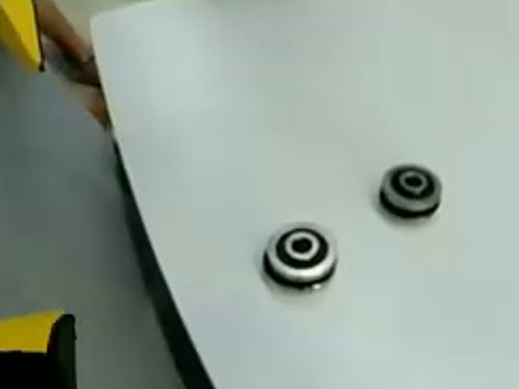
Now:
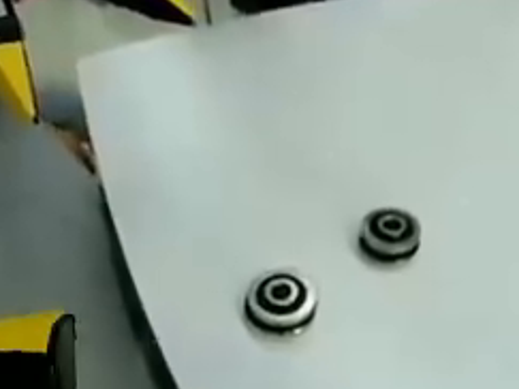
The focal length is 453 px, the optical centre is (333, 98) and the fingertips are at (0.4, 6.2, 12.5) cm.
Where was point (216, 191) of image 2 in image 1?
[233, 145]
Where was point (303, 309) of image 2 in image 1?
[323, 264]
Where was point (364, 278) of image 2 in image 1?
[384, 235]
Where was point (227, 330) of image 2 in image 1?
[244, 284]
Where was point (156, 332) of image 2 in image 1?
[170, 286]
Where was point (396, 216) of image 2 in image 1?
[417, 173]
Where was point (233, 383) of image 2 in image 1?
[251, 342]
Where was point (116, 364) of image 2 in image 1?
[126, 319]
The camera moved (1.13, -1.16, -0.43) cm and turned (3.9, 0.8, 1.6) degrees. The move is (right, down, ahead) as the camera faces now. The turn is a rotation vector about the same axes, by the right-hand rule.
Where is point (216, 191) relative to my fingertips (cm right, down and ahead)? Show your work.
Match in image 1: (233, 145)
Lens distortion: too large to triangulate
Depth ≈ 35.2 cm
Right of the camera ≈ -9.4 cm
Down from the camera ≈ 7.5 cm
From the fingertips = (right, down, depth) - fingertips = (-9.4, 7.5, 35.2) - (0.4, 6.2, 12.5) = (-9.8, 1.3, 22.7) cm
If I closed now, would that point be between the fingertips? no
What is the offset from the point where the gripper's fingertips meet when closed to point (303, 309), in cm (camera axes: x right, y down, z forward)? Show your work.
Match in image 1: (323, 264)
Lens distortion: too large to triangulate
Depth ≈ 24.4 cm
Right of the camera ≈ -1.8 cm
Down from the camera ≈ 12.3 cm
From the fingertips = (right, down, depth) - fingertips = (-1.8, 12.3, 24.4) - (0.4, 6.2, 12.5) = (-2.2, 6.1, 11.9) cm
If I closed now, would that point be between the fingertips? no
